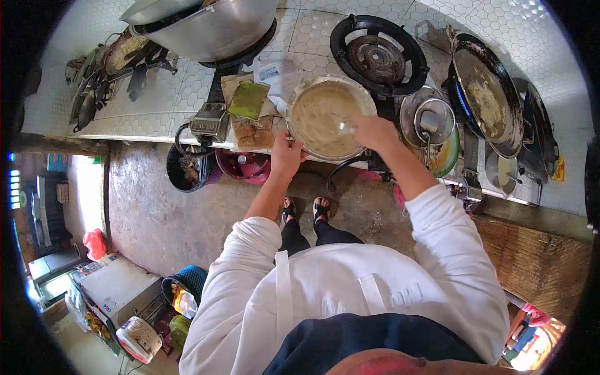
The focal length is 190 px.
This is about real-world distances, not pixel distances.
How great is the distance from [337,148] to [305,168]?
30.29 inches

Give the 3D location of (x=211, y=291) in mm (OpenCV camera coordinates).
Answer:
(-147, 165, 235)

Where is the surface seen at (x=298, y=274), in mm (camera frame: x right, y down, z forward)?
(-12, 124, 243)

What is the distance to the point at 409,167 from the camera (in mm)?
341

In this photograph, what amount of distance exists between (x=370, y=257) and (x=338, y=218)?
3.279 ft

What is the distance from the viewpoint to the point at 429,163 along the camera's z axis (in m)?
0.55

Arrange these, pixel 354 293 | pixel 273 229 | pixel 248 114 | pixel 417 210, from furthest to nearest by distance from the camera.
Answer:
pixel 248 114
pixel 273 229
pixel 417 210
pixel 354 293

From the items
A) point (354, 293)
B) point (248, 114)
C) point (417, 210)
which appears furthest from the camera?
point (248, 114)

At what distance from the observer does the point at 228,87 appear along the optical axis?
0.49 meters

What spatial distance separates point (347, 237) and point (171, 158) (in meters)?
1.23

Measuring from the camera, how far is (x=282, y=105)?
536mm

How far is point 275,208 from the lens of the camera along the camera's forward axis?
37.9cm

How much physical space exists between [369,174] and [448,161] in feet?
1.73

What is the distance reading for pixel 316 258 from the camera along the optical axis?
0.28m

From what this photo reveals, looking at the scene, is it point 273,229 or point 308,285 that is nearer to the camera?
point 308,285

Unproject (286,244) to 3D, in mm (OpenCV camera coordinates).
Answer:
(-97, 285, 877)

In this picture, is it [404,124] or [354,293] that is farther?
[404,124]

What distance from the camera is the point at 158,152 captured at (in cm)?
122.8

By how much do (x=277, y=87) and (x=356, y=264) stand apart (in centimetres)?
53.7

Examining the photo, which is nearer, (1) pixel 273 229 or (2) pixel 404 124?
(1) pixel 273 229

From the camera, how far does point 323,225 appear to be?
1.19m

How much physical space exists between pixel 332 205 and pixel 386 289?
103.6 cm

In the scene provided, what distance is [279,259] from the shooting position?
277 mm
